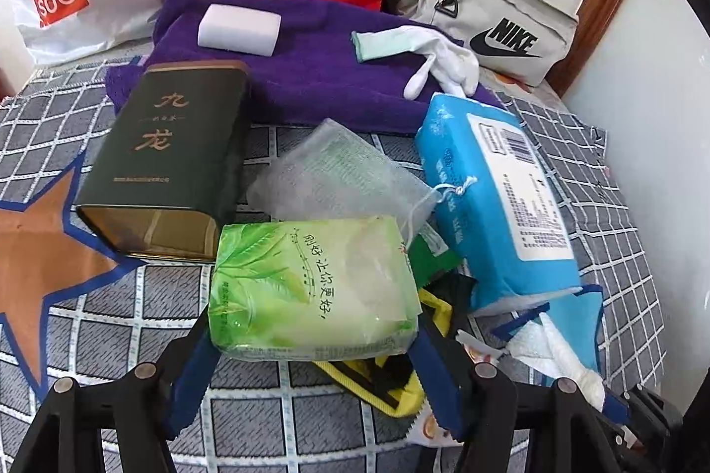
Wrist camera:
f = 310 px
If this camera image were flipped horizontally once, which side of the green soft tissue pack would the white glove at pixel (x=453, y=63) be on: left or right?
Left.
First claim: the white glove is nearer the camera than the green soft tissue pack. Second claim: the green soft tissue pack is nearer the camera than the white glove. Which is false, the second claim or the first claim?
The first claim.
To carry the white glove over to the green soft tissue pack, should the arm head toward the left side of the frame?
Yes.
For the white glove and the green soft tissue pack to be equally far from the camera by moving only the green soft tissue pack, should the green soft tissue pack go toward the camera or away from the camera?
Away from the camera.
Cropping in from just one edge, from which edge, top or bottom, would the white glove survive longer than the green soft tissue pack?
Bottom.
